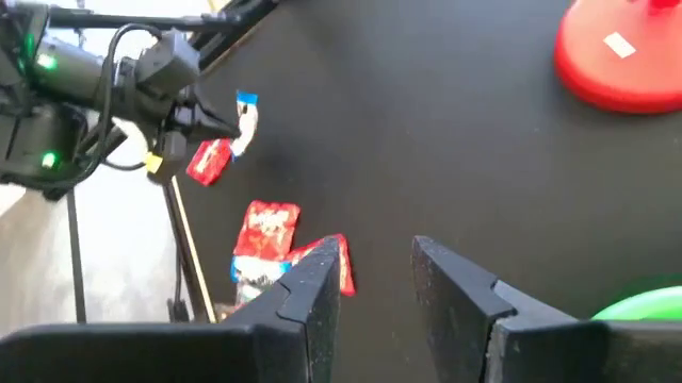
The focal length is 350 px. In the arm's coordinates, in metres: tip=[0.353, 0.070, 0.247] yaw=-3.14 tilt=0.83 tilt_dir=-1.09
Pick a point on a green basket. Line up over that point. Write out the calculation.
Green basket: at (654, 304)
Where the gripper would land: (481, 297)
Gap right in the image ≈ 0.095 m
Gap up in the image ≈ -0.013 m
Image right, in the arm's axes = (cos(yaw), sin(yaw)) = (cos(-3.14), sin(-3.14)) = (-1.000, -0.002)
Image up, in the arm's axes = (-sin(yaw), cos(yaw)) = (0.002, -1.000)
Move = gap right × image right + gap up × image up = 0.095 × (-1.000, -0.002) + (-0.013) × (0.002, -1.000) = (-0.095, 0.013) m
Target = tip + move = (0.353, 0.070) + (-0.095, 0.013) = (0.258, 0.083) m
Distance to move = √((-0.095)² + 0.013²) = 0.096 m
Lined up to begin with (within 0.02 m)? 0.096 ≥ 0.02, so no
